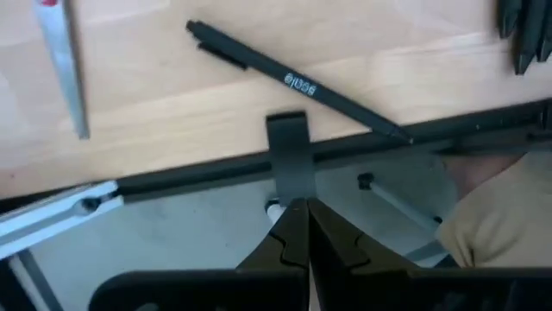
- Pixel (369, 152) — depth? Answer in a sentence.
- Relative to the camera, pixel (369, 152) sits at a depth of 0.173 m.
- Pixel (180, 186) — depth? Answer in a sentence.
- Relative to the camera, pixel (180, 186) sits at a depth of 0.183 m.
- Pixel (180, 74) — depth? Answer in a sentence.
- Relative to the camera, pixel (180, 74) sits at a depth of 0.161 m.
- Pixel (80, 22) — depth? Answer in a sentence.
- Relative to the camera, pixel (80, 22) sits at a depth of 0.154 m.
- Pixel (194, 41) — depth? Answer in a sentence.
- Relative to the camera, pixel (194, 41) sits at a depth of 0.155 m.
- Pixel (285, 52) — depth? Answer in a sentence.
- Relative to the camera, pixel (285, 52) sits at a depth of 0.156 m.
